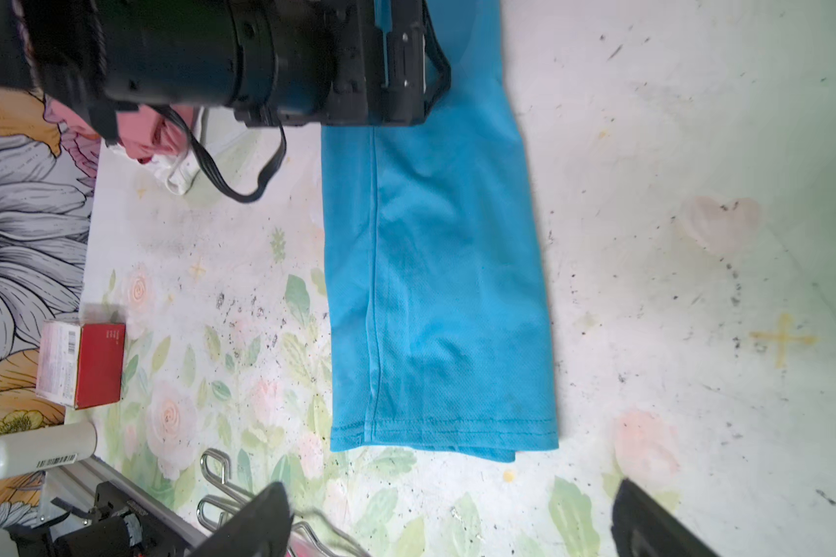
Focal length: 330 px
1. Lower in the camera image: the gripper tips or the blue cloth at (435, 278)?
The gripper tips.
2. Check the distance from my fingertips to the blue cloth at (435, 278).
179 millimeters.
